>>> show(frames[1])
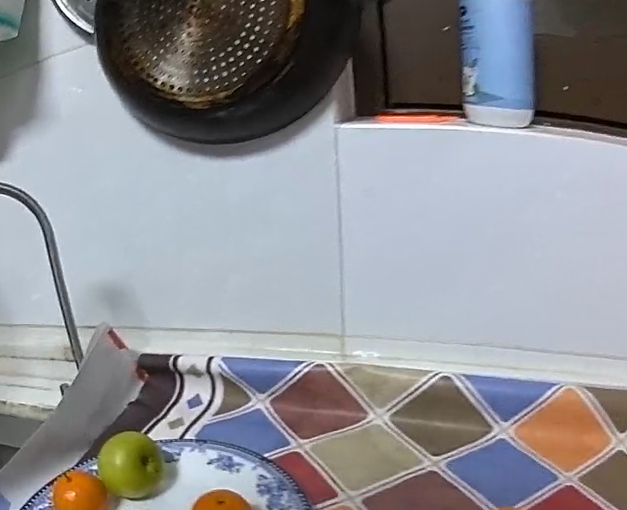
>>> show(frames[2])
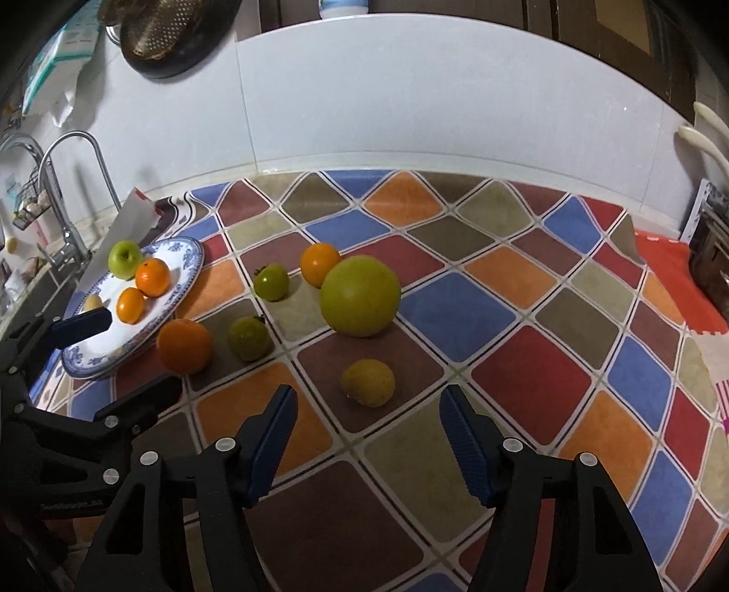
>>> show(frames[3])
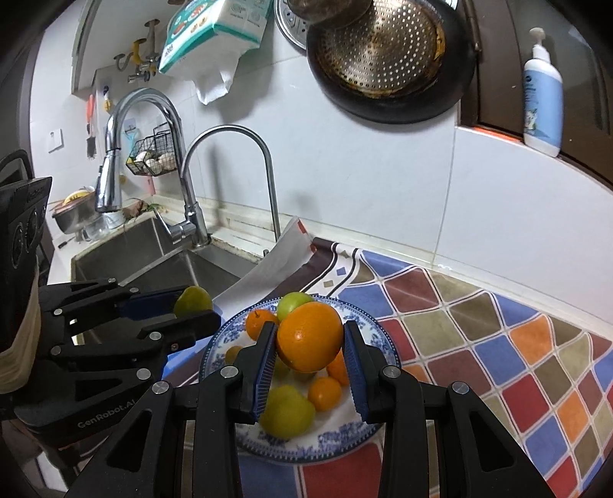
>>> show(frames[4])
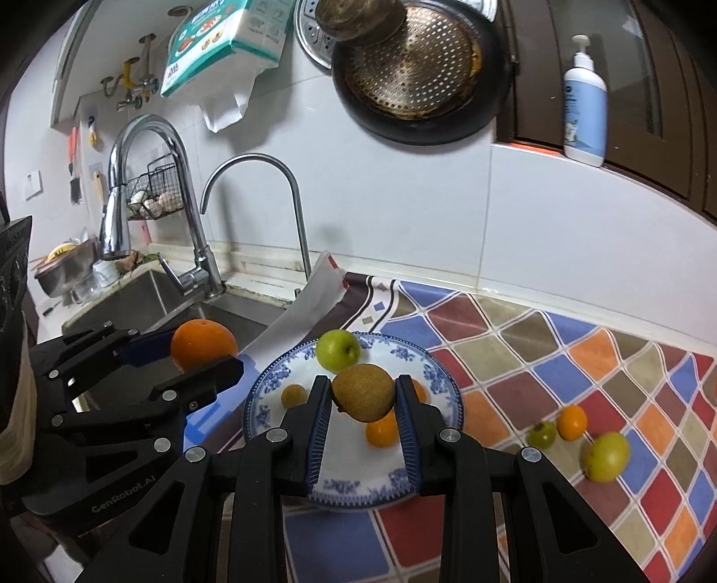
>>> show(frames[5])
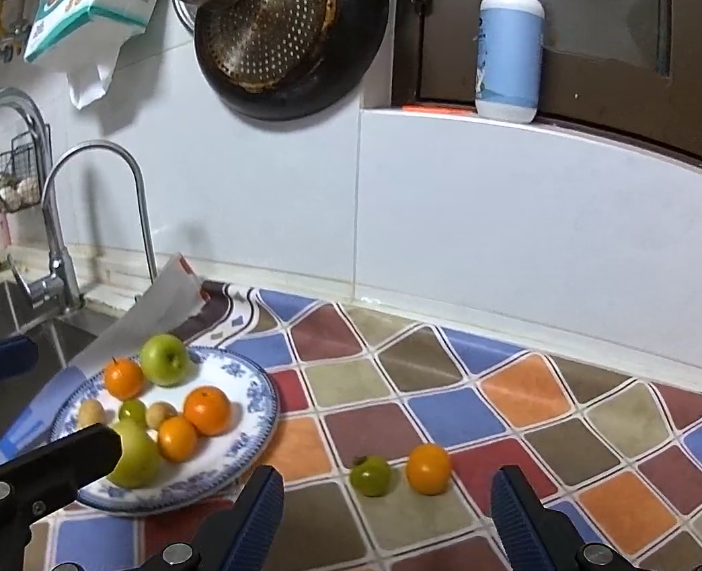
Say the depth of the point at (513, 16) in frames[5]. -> approx. 292 mm
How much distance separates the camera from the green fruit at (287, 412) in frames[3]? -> approx. 161 mm
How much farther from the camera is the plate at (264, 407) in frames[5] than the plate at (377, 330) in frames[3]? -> 62 mm
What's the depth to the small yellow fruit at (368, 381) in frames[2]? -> approx. 138 mm
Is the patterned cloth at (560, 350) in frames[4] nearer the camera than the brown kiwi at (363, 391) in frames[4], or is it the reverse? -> the brown kiwi
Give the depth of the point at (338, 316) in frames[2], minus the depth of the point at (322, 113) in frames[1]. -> -241 mm
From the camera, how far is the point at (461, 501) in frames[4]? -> approx. 51 mm
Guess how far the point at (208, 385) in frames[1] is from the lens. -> approx. 465 mm
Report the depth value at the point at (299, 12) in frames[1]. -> approx. 346 mm
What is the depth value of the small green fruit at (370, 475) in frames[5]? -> approx. 254 mm
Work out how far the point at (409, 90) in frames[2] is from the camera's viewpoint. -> approx. 242 mm
